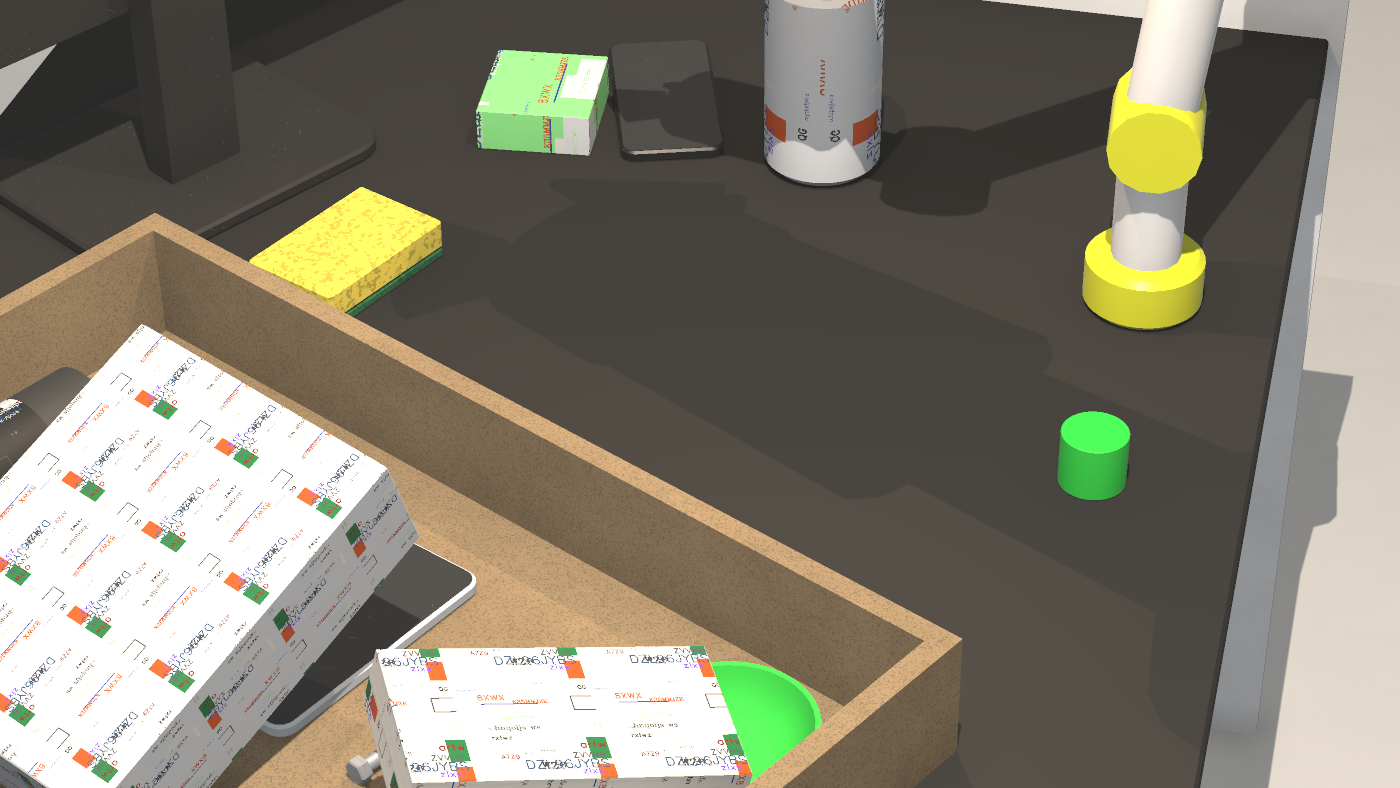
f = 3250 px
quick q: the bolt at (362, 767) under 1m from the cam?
No
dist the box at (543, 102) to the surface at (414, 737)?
0.70m
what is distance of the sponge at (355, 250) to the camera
1.99m
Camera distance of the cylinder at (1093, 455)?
1.81m
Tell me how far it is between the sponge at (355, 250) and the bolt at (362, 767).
0.45m
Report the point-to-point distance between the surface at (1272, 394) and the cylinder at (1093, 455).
0.65m
